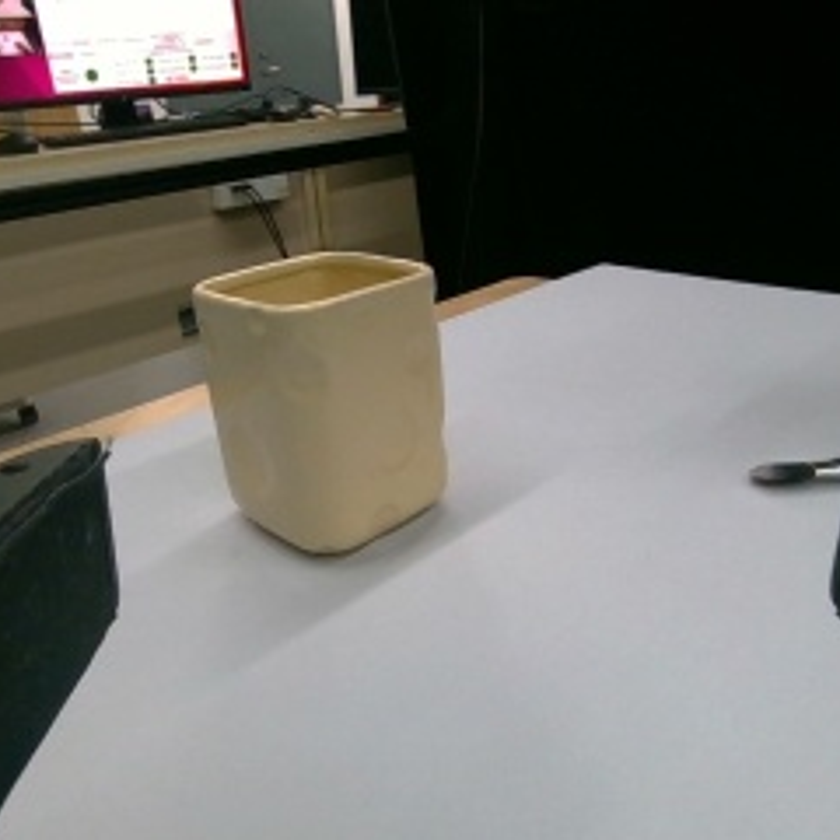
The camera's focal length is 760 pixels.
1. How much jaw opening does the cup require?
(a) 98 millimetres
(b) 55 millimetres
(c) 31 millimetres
(a) 98 millimetres
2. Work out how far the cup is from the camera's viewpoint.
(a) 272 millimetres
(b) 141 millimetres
(a) 272 millimetres
